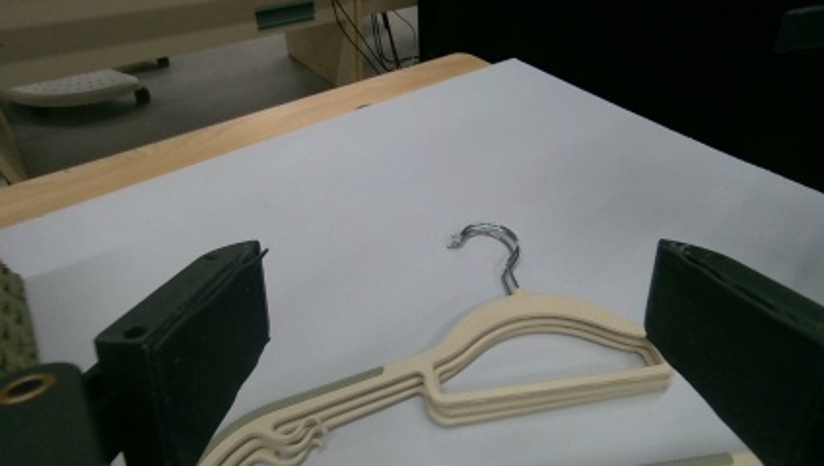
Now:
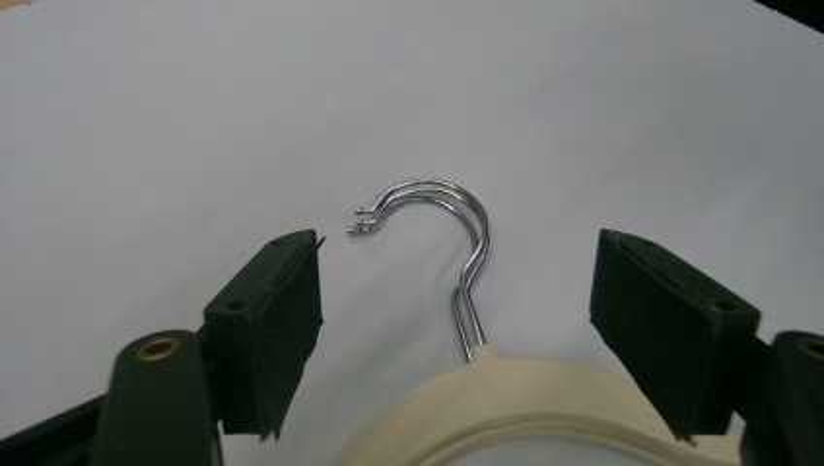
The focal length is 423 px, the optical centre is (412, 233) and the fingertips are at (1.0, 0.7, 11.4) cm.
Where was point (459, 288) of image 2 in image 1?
[505, 271]
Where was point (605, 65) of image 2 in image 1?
[585, 167]
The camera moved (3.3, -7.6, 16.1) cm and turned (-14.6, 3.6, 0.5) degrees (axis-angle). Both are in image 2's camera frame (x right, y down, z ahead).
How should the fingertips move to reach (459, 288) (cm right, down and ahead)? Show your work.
Match in image 1: (505, 271)
Lens distortion: small
Corrected for the turn = (505, 271) rotated by (14.6, -3.6, -0.5) degrees = (478, 162)
Disparity in y = 162 - 288 = -126 px
Pixels from centre = 162 - 233 = -71 px
Depth = (focal length * move down - pixels from centre * move ahead) / disparity = (423 * (-7.6) - (-71) * 16.1) / (-126) = (-3214.8 - (-1143.1)) / (-126) = -2071.7 / (-126) = 16.4 cm
Right of the camera = (x - centre x) * depth / focal length = (459 - 412) * 16.4 / 423 = 1.8 cm
Down from the camera = (y - centre y) * depth / focal length = (288 - 233) * 16.4 / 423 = 2.1 cm
From the fingertips = (right, down, depth) - fingertips = (1.8, 2.1, 16.4) - (1.0, 0.7, 11.4) = (0.8, 1.4, 5.0) cm
Is that point where the fingertips would close? no
